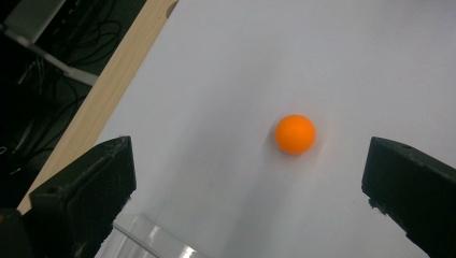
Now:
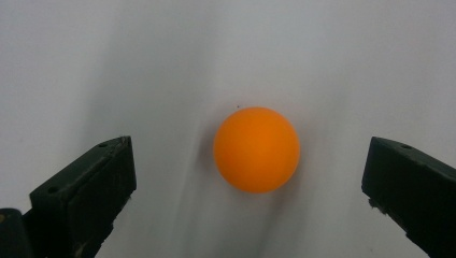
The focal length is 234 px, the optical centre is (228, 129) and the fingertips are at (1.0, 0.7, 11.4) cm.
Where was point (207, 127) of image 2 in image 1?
[271, 126]
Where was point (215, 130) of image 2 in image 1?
[275, 128]
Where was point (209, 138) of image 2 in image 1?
[271, 132]
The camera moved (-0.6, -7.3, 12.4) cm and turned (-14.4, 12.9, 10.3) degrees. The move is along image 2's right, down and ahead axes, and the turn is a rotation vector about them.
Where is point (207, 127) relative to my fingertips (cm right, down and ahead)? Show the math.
Match in image 1: (271, 126)
Lens distortion: small
Without the rotation = (271, 126) rotated by (14.4, -12.9, -10.3) degrees = (212, 63)
Parallax in y = 63 - 127 = -64 px
Pixels from centre = 63 - 129 = -66 px
Depth = (focal length * move down - pixels from centre * move ahead) / parallax = (234 * (-7.3) - (-66) * 12.4) / (-64) = (-1708.2 - (-818.4)) / (-64) = -889.8 / (-64) = 13.9 cm
Right of the camera = (x - centre x) * depth / focal length = (207 - 228) * 13.9 / 234 = -1.2 cm
Down from the camera = (y - centre y) * depth / focal length = (127 - 129) * 13.9 / 234 = -0.1 cm
From the fingertips = (right, down, depth) - fingertips = (-1.2, -0.1, 13.9) - (1.0, 0.7, 11.4) = (-2.2, -0.8, 2.5) cm
Would closing now pinch that exact spot? no
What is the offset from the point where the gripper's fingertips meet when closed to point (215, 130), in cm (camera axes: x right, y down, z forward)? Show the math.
Match in image 1: (275, 128)
Lens distortion: small
Without the rotation = (275, 128) rotated by (14.4, -12.9, -10.3) degrees = (216, 65)
Parallax in y = 65 - 130 = -65 px
Pixels from centre = 65 - 129 = -64 px
Depth = (focal length * move down - pixels from centre * move ahead) / parallax = (234 * (-7.3) - (-64) * 12.4) / (-65) = (-1708.2 - (-793.6)) / (-65) = -914.6 / (-65) = 14.1 cm
Right of the camera = (x - centre x) * depth / focal length = (215 - 228) * 14.1 / 234 = -0.8 cm
Down from the camera = (y - centre y) * depth / focal length = (130 - 129) * 14.1 / 234 = 0.1 cm
From the fingertips = (right, down, depth) - fingertips = (-0.8, 0.1, 14.1) - (1.0, 0.7, 11.4) = (-1.8, -0.6, 2.7) cm
Would closing now pinch that exact spot? no
